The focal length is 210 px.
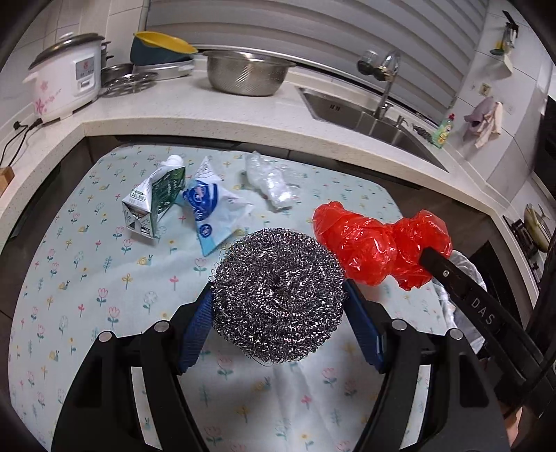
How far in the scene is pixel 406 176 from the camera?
1.566 ft

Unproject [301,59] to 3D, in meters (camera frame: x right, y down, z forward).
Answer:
(0.100, -0.723, 0.723)

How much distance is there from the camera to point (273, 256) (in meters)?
0.111

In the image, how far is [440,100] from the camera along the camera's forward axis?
0.815 metres

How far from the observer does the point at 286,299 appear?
9.7 centimetres

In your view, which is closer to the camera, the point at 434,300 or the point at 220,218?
the point at 220,218

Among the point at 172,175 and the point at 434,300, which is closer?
the point at 172,175

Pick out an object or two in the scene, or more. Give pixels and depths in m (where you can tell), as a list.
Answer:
- floral tablecloth [87, 278]
- round steel wool scourer [278, 296]: 0.098 m
- rice cooker [66, 77]
- red bag [361, 247]: 0.153 m
- blue-and-white pouch [212, 209]: 0.248 m
- clear plastic wrapper [271, 181]

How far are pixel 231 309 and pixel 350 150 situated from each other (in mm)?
427

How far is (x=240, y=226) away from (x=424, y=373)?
342 millimetres

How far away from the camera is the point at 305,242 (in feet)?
0.398

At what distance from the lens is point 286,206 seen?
1.064ft

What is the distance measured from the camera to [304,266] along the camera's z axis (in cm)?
11.0

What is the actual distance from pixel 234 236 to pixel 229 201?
0.055 m

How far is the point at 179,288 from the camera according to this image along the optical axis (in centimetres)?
21.5

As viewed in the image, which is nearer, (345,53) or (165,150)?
(165,150)

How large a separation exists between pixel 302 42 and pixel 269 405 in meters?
1.089

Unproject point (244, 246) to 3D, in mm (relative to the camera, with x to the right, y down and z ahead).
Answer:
(-19, 11, 117)
